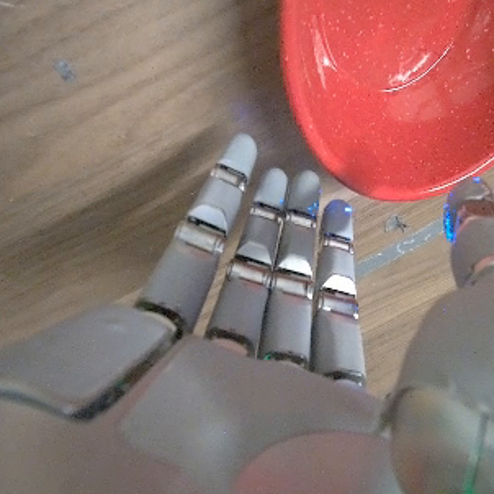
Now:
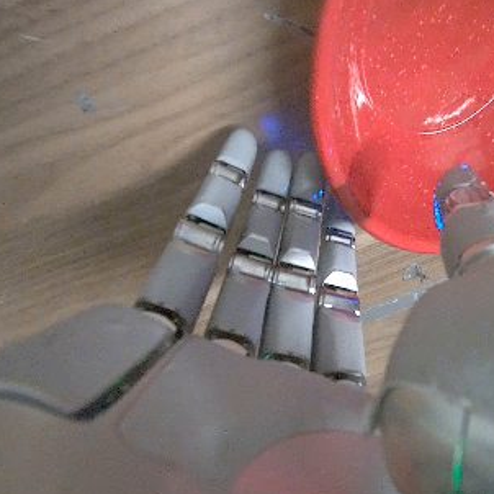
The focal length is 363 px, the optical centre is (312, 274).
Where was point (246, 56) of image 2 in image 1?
[219, 11]
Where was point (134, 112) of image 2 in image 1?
[115, 76]
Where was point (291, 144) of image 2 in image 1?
[267, 106]
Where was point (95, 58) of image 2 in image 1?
[72, 21]
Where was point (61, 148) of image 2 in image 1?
[43, 119]
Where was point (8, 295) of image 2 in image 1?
[1, 282]
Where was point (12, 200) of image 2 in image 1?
out of view
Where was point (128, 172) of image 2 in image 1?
[113, 141]
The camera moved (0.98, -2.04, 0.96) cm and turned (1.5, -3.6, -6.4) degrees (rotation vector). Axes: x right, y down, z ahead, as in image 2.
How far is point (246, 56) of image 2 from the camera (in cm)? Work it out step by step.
In image 1: (219, 11)
Lens distortion: small, but non-square pixels can throw off triangulation
Estimated depth ≈ 15.7 cm
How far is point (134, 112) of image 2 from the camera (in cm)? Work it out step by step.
In image 1: (115, 76)
Lens distortion: small, but non-square pixels can throw off triangulation
Estimated depth ≈ 16.0 cm
